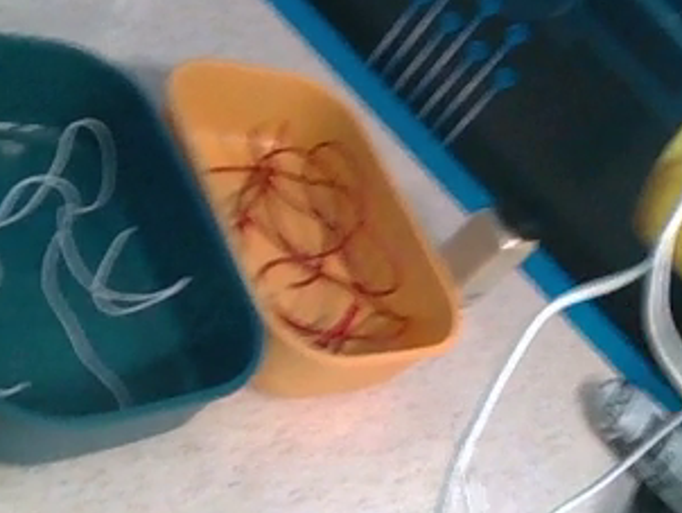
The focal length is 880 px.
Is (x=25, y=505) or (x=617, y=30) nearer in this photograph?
(x=25, y=505)

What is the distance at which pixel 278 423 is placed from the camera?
541mm

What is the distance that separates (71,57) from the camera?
1.795ft

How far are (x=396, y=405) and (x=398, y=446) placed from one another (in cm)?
3.2

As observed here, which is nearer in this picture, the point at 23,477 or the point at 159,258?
the point at 23,477

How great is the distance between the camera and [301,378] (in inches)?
20.79

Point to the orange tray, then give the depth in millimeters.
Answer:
(222,87), 631 millimeters

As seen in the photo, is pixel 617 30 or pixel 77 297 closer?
pixel 77 297

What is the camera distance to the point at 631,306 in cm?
81.6

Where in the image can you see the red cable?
[305, 211]

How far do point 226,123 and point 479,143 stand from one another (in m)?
0.288

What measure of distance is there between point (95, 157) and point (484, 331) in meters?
0.322

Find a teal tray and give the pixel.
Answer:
[181,369]

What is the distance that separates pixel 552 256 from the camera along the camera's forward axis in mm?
846

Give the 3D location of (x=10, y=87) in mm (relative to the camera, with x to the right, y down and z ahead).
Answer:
(-192, -99, 547)

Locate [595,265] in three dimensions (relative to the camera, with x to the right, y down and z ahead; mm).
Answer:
(245, 9, 824)

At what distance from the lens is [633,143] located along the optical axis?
76.3 centimetres

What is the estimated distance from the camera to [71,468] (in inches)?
17.98

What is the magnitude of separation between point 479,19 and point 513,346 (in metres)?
0.306

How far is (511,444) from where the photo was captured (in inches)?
25.17
